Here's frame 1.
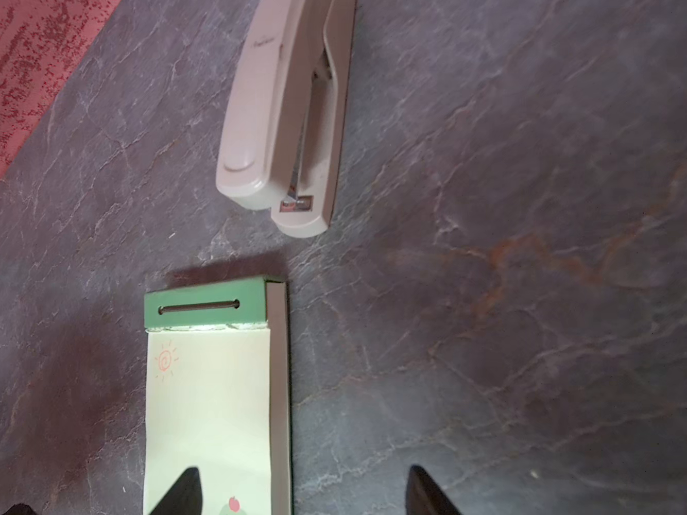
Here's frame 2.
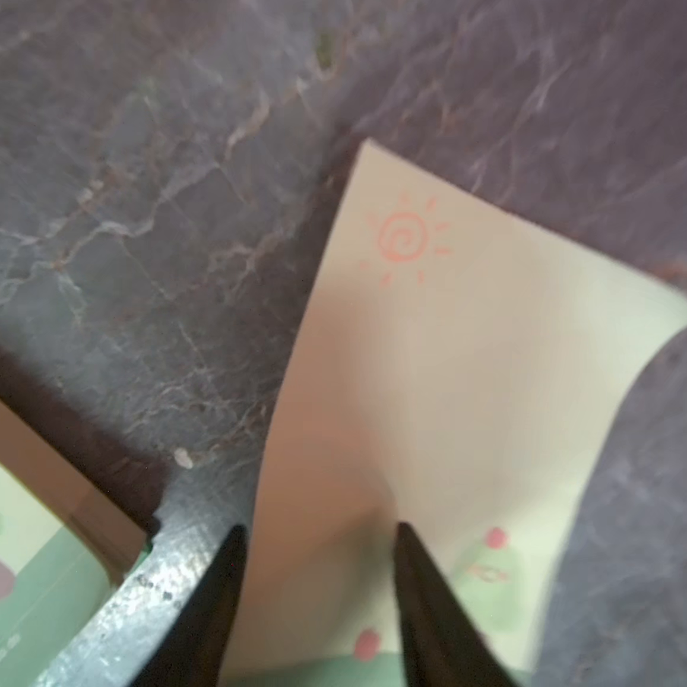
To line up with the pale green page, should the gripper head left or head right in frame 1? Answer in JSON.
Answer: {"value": "left"}
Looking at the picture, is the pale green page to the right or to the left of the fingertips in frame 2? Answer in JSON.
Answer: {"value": "right"}
